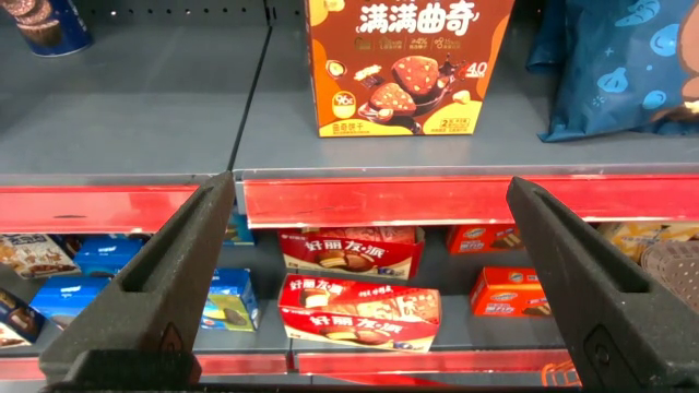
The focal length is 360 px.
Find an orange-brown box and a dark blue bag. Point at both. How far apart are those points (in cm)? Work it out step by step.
Orange-brown box: pixel (404, 52), depth ≈ 25.4 cm
Dark blue bag: pixel (629, 83), depth ≈ 26.3 cm
Offset in the image plane ≈ 17.0 cm
Depth offset = 26.3 - 25.4 = 0.9 cm
Distance = √(offset in the image plane² + depth offset²) = √(17.0² + 0.9²) = 17.0 cm
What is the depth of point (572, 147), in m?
0.297
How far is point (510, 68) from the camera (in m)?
0.393
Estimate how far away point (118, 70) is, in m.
0.405
